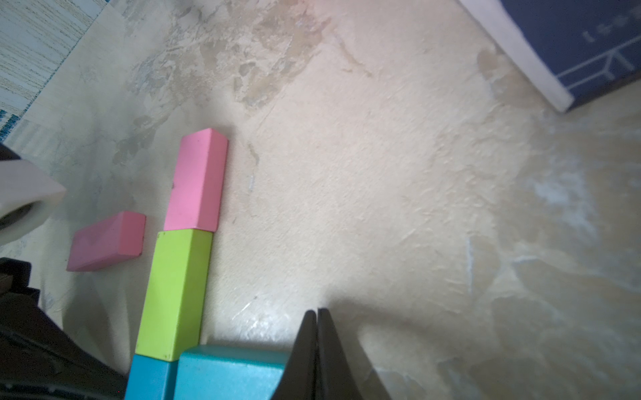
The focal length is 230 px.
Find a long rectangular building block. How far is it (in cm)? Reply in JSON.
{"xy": [174, 297], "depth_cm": 11.8}
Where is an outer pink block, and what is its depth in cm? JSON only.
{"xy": [197, 192], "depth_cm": 13.2}
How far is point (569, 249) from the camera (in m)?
0.08
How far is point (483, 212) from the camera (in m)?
0.09
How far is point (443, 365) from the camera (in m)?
0.08
